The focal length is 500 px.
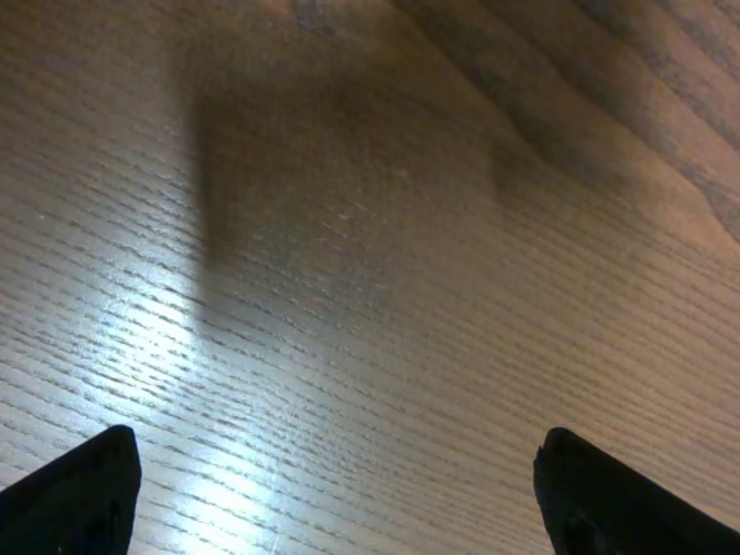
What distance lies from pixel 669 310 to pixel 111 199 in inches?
6.81

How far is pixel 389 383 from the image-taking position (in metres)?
0.158

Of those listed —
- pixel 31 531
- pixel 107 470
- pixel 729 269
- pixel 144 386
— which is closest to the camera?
pixel 31 531

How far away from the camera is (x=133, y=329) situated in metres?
0.140

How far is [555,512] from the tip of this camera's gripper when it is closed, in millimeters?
42

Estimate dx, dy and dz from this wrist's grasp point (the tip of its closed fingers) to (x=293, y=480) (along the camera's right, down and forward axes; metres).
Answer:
(-0.017, 0.032, 0.066)

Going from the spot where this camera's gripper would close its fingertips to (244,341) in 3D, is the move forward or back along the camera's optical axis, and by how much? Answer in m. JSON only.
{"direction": "forward", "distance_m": 0.052}

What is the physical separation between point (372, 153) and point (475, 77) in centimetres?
3.5

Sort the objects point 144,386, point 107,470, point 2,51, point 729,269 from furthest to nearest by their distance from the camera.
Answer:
1. point 729,269
2. point 144,386
3. point 2,51
4. point 107,470

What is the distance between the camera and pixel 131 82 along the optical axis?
0.124 metres

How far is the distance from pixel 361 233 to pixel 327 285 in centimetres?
1.8

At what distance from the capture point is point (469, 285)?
0.504 feet

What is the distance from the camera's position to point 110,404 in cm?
14.5

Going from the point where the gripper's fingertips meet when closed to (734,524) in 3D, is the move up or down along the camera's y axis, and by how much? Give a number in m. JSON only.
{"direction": "down", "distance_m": 0.058}

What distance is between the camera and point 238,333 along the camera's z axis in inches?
5.74

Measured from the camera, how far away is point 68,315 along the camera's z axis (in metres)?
0.136

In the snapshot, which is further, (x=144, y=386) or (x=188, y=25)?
(x=144, y=386)

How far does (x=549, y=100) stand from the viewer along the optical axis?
0.144 meters

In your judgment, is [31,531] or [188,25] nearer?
[31,531]

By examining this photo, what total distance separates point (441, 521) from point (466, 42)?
0.152 metres

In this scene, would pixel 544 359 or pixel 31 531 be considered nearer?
pixel 31 531

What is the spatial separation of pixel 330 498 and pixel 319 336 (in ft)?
0.188

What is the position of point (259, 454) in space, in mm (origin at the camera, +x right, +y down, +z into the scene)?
(-35, 56, 157)

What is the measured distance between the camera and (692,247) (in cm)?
16.2

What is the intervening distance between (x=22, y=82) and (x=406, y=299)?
118mm

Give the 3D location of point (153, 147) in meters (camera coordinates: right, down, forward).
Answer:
(-0.058, -0.035, 0.129)

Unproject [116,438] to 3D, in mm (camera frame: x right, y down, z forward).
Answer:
(-46, 29, 87)
